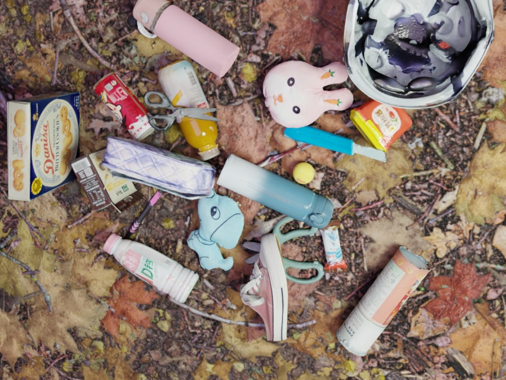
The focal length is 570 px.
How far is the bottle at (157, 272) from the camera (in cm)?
115.3
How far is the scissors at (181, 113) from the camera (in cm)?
102.8
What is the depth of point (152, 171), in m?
1.024
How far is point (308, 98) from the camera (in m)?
1.006
